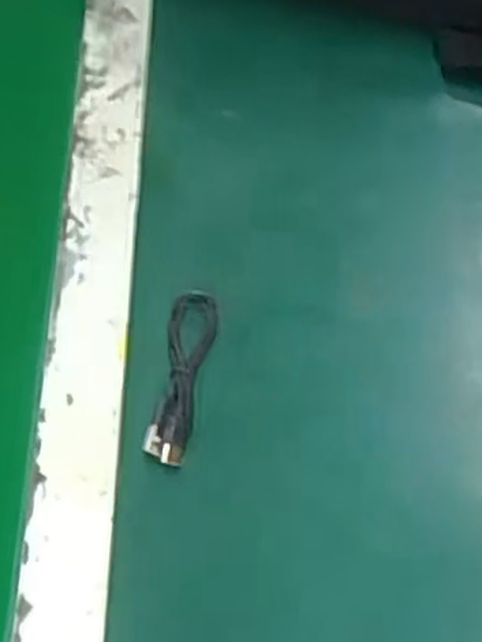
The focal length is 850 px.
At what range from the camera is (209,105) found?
47.7cm

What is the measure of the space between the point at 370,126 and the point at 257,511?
0.202 meters

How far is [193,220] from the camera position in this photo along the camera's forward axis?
45.9 cm

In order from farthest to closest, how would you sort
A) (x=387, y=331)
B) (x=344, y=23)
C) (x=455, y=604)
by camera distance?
(x=344, y=23), (x=387, y=331), (x=455, y=604)

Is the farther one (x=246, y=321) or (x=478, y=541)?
(x=246, y=321)

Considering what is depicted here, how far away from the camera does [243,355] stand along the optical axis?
16.33 inches

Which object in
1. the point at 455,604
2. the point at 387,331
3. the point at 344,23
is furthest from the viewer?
the point at 344,23

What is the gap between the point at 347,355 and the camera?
0.401m

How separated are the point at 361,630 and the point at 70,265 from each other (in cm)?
22.7

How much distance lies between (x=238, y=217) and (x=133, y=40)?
0.134 metres

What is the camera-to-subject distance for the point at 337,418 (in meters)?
0.390

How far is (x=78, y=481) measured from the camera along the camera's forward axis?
0.411 m

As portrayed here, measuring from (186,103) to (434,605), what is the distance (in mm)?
298

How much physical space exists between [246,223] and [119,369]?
0.317ft

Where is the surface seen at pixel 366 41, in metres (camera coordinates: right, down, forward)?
(0.068, -0.152, 0.445)

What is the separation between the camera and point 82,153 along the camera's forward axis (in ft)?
1.566

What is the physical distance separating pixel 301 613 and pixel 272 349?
117 mm

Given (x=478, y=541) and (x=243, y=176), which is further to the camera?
(x=243, y=176)

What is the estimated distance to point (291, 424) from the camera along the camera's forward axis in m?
0.395

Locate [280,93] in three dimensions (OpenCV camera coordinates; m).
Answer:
(0.022, -0.126, 0.459)

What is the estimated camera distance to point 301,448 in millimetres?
391

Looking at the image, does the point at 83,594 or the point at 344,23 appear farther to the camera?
the point at 344,23

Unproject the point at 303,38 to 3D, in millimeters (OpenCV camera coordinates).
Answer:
(34, -156, 456)
